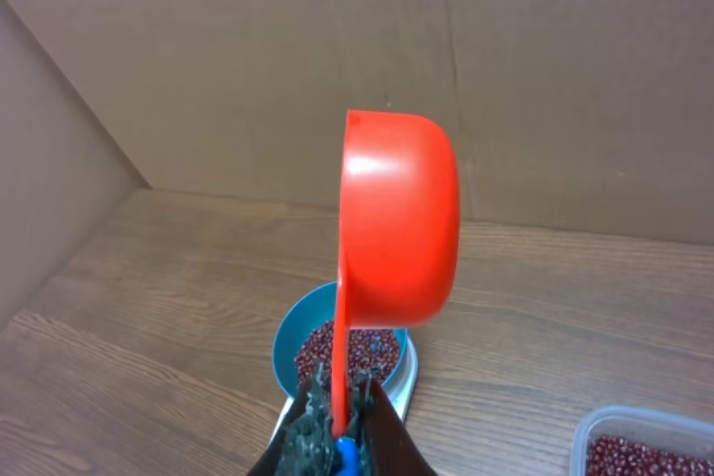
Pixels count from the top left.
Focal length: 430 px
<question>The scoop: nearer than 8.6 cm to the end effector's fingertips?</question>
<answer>yes</answer>
